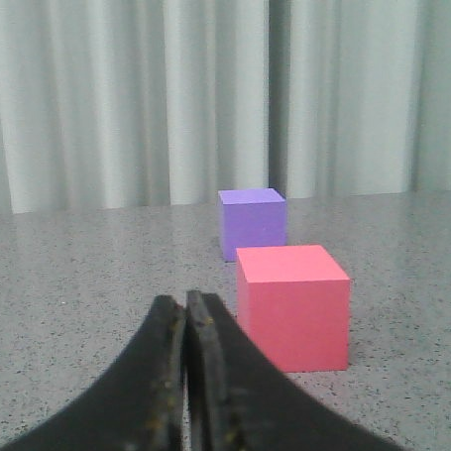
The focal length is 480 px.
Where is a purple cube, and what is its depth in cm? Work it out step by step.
Location: (253, 213)
Edges: (220, 226), (285, 222)
Span in pixels = sqrt((285 - 220)^2 + (226 - 222)^2) = 65 px
Actual span ≈ 6.4 cm
Distance from the camera = focal length * actual span / span in pixels = 480 * 6.4 / 65 = 47.3 cm
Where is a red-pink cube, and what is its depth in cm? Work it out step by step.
Location: (294, 289)
Edges: (293, 246), (293, 371)
Span in pixels = 371 - 246 = 125 px
Actual span ≈ 8.2 cm
Distance from the camera = focal length * actual span / span in pixels = 480 * 8.2 / 125 = 31.5 cm
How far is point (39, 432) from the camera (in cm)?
6.2
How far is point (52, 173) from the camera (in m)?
0.727
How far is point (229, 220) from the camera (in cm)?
47.5
